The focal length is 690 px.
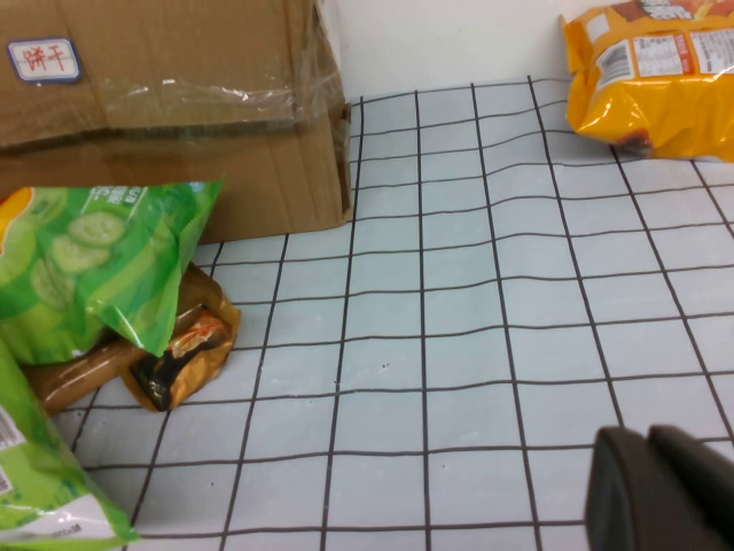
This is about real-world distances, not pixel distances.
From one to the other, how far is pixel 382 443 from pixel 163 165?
0.752 feet

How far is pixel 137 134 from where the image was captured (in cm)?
42.9

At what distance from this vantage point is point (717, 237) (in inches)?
17.42

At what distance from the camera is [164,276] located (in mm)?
374

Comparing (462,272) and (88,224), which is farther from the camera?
(462,272)

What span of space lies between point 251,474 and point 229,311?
97mm

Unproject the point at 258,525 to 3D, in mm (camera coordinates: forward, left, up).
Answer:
(332, 50, -111)

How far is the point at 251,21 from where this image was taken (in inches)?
14.82

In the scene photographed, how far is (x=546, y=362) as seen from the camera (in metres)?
0.38

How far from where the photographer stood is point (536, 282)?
43.2cm

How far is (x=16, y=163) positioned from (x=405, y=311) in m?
0.26

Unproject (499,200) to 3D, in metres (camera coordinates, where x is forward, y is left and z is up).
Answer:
(0.502, -0.097, 0.065)

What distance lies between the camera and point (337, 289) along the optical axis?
45.0 centimetres

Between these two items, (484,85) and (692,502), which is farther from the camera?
(484,85)

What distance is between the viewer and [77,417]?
1.305 ft

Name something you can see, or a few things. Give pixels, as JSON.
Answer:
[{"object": "brown packet", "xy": [139, 357]}]

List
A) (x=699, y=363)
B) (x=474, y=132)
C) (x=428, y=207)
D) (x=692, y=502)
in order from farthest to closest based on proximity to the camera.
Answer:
(x=474, y=132), (x=428, y=207), (x=699, y=363), (x=692, y=502)

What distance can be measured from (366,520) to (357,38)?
1.448 feet
